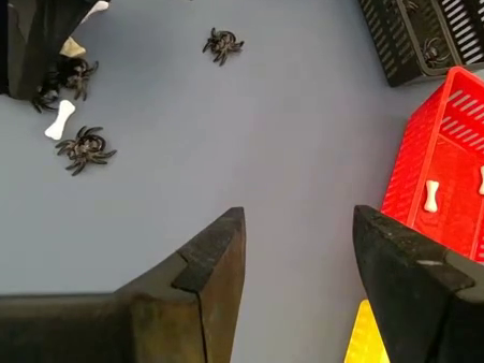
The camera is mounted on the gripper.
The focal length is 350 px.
Operator: After a horizontal flip of the image, would the white bone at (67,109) sit on the right side of the black spider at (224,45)?
Robot: yes
Operator: If this image were projected onto a thin screen and watched from behind the screen, would the white bone appear to the right or left of the black spider?
Robot: right
